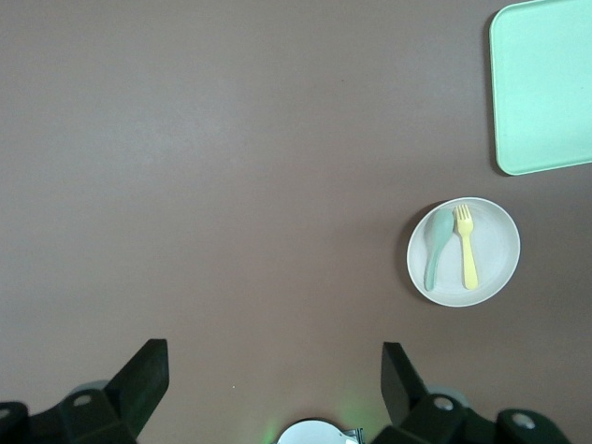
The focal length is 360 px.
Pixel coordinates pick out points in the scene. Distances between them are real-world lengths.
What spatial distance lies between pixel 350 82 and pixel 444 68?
0.508ft

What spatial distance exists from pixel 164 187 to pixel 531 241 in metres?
0.659

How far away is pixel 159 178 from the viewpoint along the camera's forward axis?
24.29 inches

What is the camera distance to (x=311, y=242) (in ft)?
2.108

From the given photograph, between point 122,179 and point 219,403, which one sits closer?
point 122,179

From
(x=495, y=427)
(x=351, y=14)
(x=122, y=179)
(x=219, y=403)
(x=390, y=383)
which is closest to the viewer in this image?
(x=495, y=427)

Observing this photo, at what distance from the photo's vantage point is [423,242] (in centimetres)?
64.0

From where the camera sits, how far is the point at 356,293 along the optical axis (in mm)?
664

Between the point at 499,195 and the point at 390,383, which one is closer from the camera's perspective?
the point at 390,383

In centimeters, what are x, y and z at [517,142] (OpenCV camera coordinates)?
(37.5, -13.4, 60.7)

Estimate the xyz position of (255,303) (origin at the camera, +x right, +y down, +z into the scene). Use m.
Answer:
(-0.074, 0.150, 0.665)

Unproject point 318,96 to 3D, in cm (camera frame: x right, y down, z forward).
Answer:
(3.7, -20.4, 59.3)

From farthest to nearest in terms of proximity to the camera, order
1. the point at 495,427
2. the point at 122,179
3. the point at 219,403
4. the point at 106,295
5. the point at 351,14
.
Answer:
the point at 219,403 > the point at 106,295 > the point at 122,179 > the point at 351,14 > the point at 495,427

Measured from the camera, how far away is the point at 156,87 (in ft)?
1.927

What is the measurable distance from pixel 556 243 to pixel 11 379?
41.52 inches

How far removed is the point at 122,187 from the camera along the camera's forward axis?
61.9 centimetres

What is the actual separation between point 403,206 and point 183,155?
0.386 m

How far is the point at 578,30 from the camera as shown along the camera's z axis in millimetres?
572

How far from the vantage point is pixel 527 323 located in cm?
67.9

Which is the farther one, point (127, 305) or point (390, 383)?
point (127, 305)

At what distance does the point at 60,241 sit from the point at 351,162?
1.734 ft

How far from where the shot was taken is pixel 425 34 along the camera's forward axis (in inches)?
22.62

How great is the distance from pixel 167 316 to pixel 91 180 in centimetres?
27.4
